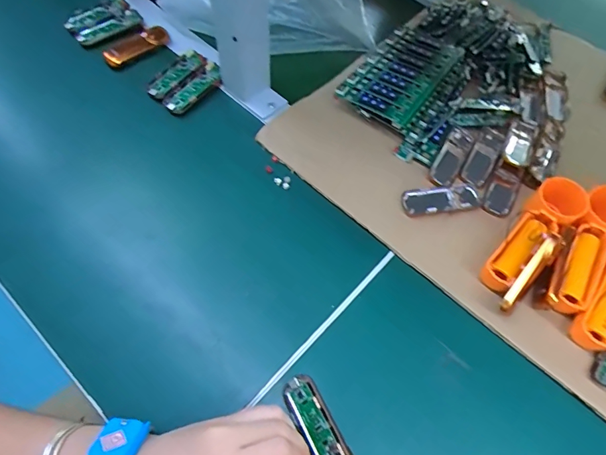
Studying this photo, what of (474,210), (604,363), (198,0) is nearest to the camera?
(604,363)

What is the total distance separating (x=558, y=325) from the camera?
365 millimetres

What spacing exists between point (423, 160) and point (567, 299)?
18.7cm

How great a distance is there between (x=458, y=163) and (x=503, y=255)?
117 mm

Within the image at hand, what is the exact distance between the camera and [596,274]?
366mm

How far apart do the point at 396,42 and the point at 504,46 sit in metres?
0.136

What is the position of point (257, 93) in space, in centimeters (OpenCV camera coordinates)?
(-5.3, -15.5, 47.6)

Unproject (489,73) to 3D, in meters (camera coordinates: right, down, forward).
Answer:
(0.227, -0.187, 0.499)

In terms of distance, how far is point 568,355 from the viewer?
35.4 centimetres

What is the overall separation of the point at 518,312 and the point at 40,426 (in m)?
0.410

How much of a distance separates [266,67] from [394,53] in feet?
0.504

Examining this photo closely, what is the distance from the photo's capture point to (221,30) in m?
0.410

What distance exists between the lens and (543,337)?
362mm

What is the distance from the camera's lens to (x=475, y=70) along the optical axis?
501mm

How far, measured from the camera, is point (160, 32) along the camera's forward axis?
0.500m

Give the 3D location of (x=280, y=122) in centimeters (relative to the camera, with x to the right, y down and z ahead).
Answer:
(-2.5, -11.6, 45.2)

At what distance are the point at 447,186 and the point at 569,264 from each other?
0.431 feet

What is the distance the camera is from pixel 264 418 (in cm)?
28.1

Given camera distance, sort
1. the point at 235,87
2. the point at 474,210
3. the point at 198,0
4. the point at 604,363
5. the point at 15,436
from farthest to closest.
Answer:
the point at 198,0
the point at 235,87
the point at 474,210
the point at 604,363
the point at 15,436

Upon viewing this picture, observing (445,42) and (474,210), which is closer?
(474,210)

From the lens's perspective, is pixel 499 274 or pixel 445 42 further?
pixel 445 42

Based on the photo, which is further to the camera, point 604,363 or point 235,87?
point 235,87

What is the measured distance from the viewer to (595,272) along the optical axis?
1.205 feet
